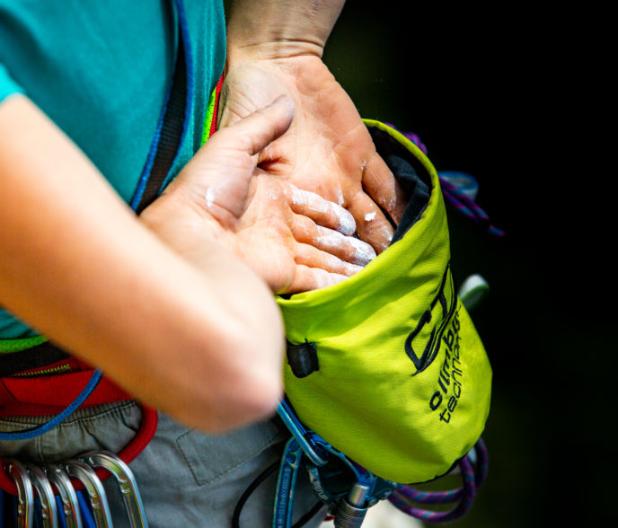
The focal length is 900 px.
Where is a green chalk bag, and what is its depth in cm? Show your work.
Location: (393, 344)
Endpoints: (385, 479), (401, 136)
Size in the image = √((401 - 385)² + (479 - 136)²) = 343 px
Actual size ≈ 18.0 cm
Distance = focal length · actual size / size in the image = 900 · 18.0 / 343 = 47.2 cm
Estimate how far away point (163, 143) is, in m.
0.404
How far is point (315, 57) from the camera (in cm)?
53.4
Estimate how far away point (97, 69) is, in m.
0.370
